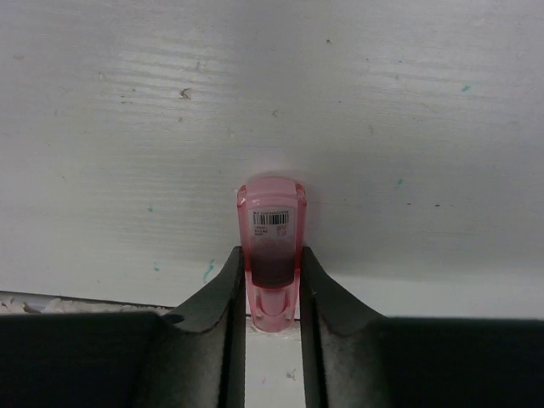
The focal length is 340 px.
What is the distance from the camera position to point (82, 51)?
0.108 meters

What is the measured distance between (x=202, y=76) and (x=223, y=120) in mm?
16

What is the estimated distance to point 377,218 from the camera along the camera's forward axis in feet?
0.443

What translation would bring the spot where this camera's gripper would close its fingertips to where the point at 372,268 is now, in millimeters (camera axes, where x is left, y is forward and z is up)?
(-43, 0, -9)

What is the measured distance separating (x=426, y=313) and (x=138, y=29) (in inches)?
6.64

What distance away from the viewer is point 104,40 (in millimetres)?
106

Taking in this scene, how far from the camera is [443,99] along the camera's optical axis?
0.107 meters

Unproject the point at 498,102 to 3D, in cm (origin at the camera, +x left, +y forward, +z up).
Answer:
(-7.1, 10.7, 3.4)

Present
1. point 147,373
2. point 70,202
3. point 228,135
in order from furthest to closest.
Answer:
point 70,202 → point 228,135 → point 147,373

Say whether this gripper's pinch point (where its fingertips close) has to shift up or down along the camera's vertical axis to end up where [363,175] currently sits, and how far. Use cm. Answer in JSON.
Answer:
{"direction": "up", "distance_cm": 3.0}

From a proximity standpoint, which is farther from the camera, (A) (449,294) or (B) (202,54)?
(A) (449,294)

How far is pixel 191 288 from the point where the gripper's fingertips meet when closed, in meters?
0.051

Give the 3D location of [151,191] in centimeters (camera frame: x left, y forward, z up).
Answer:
(5.2, 13.7, 0.7)

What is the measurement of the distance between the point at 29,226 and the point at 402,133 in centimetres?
16.7

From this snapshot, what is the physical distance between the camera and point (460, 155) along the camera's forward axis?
0.118 m

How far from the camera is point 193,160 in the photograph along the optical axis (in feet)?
0.418

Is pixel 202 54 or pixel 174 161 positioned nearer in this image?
pixel 202 54

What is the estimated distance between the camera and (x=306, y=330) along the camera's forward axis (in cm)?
11.4

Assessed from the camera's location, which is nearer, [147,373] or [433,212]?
[147,373]

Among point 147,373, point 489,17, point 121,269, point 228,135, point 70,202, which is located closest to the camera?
point 147,373

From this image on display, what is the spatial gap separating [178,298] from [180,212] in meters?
0.056

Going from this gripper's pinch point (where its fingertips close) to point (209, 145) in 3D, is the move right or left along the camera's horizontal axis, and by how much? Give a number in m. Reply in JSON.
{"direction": "left", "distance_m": 0.024}

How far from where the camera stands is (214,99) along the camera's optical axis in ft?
0.373

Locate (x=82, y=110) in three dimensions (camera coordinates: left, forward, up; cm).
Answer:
(7.1, 12.0, 3.6)

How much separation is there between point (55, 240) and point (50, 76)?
7.9 cm

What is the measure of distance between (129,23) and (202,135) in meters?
0.041

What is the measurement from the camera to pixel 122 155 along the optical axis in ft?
0.421
